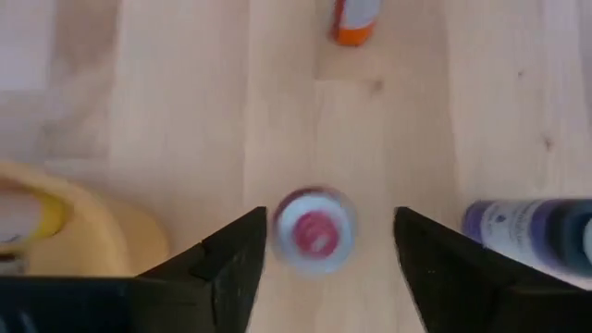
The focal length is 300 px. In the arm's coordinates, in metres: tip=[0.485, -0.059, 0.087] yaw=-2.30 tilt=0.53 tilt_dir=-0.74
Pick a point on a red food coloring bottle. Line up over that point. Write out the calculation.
Red food coloring bottle: at (314, 230)
Going straight down, the gripper lands at: (326, 221)
Error right in the picture ≈ -0.006 m
Error up in the picture ≈ -0.003 m
Picture right, in the arm's axes = (cos(yaw), sin(yaw)) = (cos(-2.30), sin(-2.30)) = (-0.666, -0.746)
Picture up, in the arm's axes = (-sin(yaw), cos(yaw)) = (0.746, -0.666)
Move = error right * picture right + error up * picture up = -0.006 * (-0.666, -0.746) + (-0.003) * (0.746, -0.666) = (0.002, 0.006) m
Goal = tip + move = (0.485, -0.059) + (0.002, 0.006) = (0.487, -0.053) m
Distance to move = sqrt(0.002^2 + 0.006^2) = 0.006 m
Lined up to begin with (within 0.02 m)? 0.006 < 0.02, so yes
